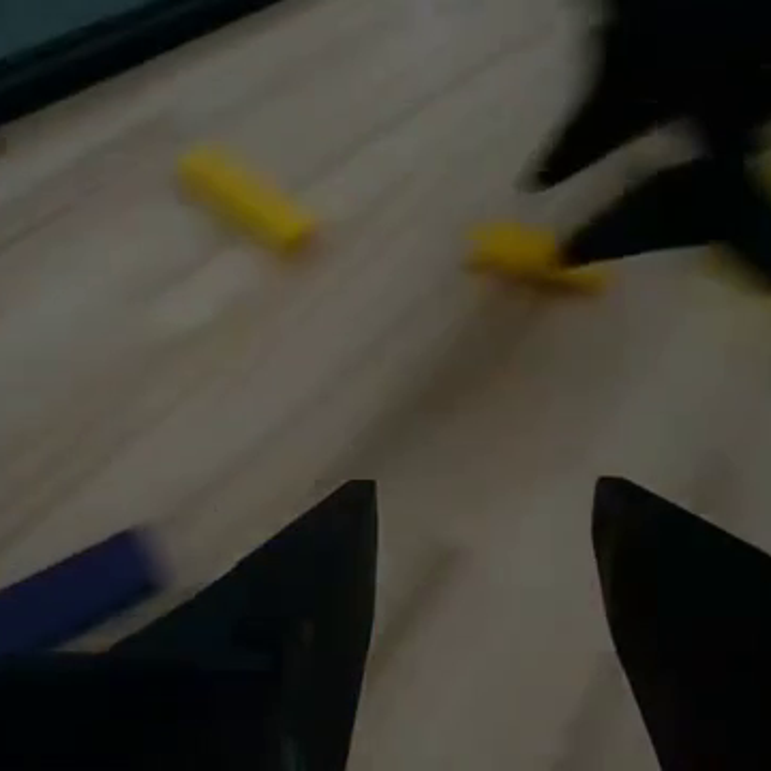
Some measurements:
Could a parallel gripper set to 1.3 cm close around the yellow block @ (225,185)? No.
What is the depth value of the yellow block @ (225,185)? Estimated at 35.2 cm.
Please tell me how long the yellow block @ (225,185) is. I'd say 7.9 cm.
